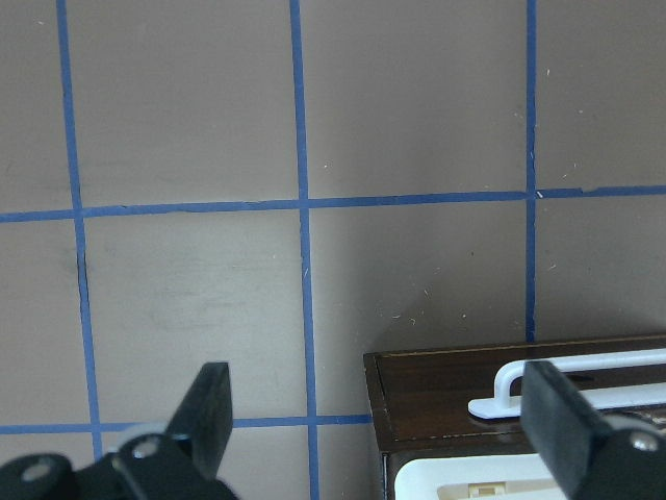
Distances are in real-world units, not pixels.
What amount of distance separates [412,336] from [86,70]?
0.441 meters

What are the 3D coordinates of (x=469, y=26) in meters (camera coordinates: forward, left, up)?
(0.499, -0.132, 0.228)

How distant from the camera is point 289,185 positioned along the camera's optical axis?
1.684ft

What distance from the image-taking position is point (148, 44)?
1.640 feet

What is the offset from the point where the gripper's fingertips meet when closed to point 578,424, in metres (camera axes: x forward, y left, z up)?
(-0.052, -0.041, 0.000)

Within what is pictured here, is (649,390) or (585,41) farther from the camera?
(585,41)

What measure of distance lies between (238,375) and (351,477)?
16.9 centimetres

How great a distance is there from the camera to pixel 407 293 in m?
0.523

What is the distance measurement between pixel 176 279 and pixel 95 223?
0.104m

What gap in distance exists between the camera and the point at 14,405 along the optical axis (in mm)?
533

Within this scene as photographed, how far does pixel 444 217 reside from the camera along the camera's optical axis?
516 mm

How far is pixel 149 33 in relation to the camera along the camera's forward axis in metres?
0.499

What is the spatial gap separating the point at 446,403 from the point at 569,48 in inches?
14.99

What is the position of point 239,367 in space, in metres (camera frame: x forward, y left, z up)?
(0.530, 0.111, -0.129)

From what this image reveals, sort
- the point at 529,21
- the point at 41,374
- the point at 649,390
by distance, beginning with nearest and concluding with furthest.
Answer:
the point at 649,390
the point at 529,21
the point at 41,374

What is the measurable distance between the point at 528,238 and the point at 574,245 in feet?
0.167

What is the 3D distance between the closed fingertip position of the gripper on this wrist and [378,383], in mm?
288

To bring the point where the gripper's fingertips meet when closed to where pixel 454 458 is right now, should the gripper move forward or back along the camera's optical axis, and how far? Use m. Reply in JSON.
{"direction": "forward", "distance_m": 0.155}

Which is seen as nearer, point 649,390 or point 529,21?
point 649,390

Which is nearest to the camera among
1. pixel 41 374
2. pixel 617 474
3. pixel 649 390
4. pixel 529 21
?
pixel 617 474

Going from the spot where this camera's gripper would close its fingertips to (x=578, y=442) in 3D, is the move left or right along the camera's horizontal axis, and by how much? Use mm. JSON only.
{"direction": "right", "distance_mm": 41}

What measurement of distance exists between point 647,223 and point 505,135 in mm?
180

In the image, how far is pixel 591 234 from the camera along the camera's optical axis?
51.7cm

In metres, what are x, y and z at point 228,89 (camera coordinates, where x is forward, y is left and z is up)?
(0.504, 0.117, 0.166)

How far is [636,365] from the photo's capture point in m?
0.397

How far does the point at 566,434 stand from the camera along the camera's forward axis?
0.113m

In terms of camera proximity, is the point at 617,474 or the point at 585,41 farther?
the point at 585,41
